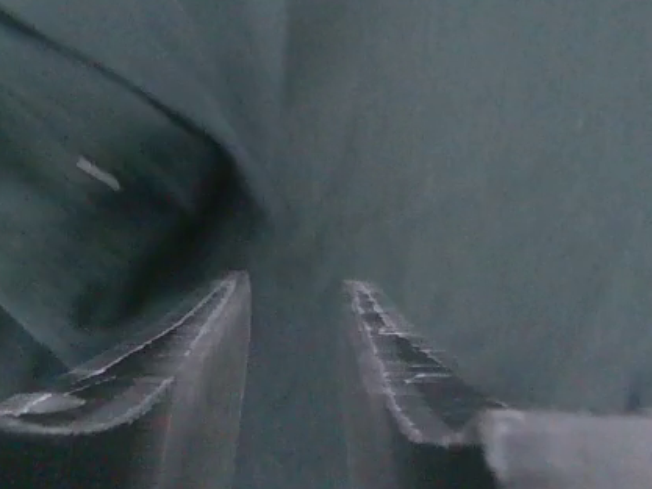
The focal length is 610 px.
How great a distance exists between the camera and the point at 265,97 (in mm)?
206

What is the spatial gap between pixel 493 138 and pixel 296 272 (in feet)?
0.325

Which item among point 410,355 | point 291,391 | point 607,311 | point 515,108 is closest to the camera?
point 410,355

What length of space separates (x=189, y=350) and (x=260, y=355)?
0.111 m

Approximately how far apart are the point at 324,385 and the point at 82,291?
0.307 feet

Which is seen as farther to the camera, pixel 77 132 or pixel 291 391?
pixel 291 391

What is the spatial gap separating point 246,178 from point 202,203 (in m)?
0.022

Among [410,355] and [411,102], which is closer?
[410,355]

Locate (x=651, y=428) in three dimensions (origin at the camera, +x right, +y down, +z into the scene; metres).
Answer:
(0.018, 0.010, 0.034)

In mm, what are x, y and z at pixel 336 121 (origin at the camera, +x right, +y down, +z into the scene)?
(4, -45, 224)

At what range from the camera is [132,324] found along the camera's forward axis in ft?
0.603

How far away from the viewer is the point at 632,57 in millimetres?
272

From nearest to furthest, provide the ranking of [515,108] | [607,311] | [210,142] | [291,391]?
[210,142] < [291,391] < [515,108] < [607,311]

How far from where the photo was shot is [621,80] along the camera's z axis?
0.888ft

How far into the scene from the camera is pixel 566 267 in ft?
0.867

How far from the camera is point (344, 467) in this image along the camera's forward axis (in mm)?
229

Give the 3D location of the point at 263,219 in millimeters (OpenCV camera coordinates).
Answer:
(-22, -9, 215)

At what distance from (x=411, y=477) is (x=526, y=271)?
19.5 cm

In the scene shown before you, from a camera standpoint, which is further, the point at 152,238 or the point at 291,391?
the point at 291,391

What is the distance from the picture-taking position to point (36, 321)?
170mm

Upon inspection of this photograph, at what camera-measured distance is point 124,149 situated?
0.174 metres

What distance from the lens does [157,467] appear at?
0.298ft

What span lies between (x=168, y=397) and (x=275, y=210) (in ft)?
0.421
